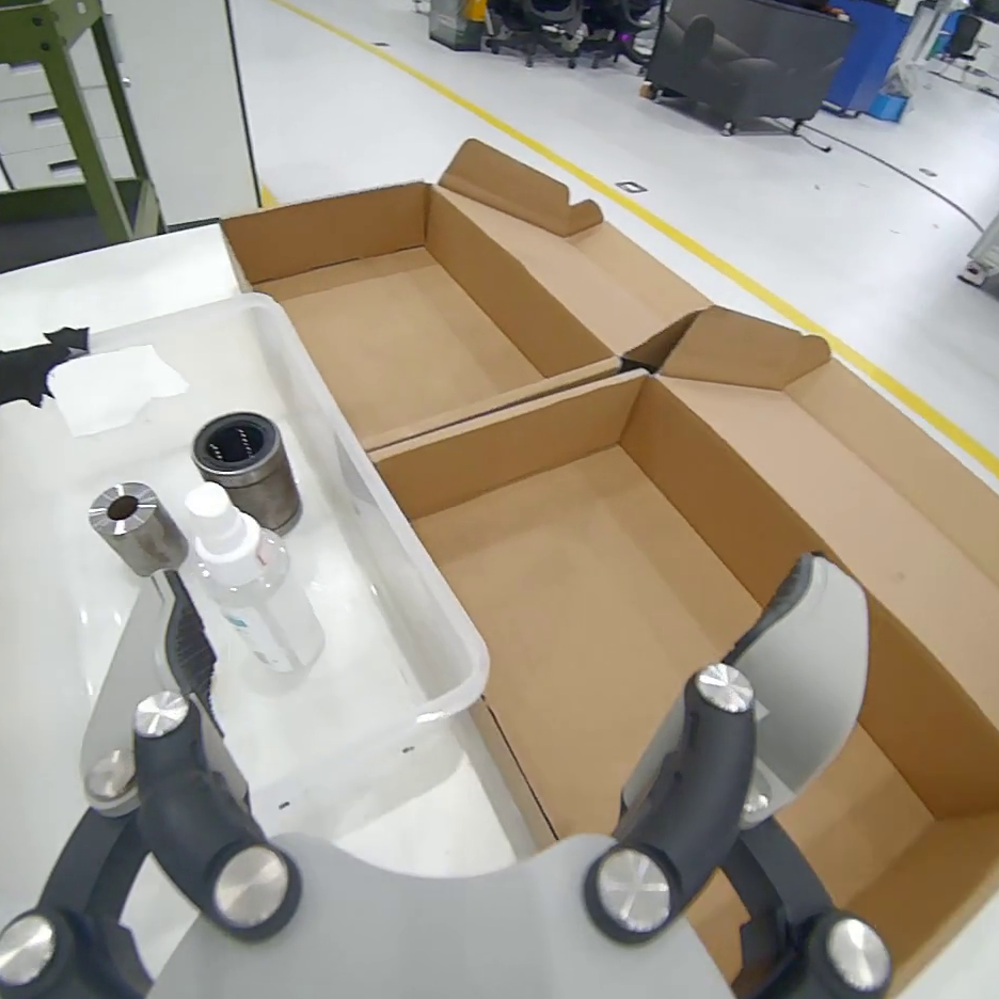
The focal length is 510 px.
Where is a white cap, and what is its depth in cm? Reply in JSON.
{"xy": [224, 533], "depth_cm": 20.1}
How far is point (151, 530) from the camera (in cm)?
29.9
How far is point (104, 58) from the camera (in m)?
0.792
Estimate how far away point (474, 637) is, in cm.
21.3
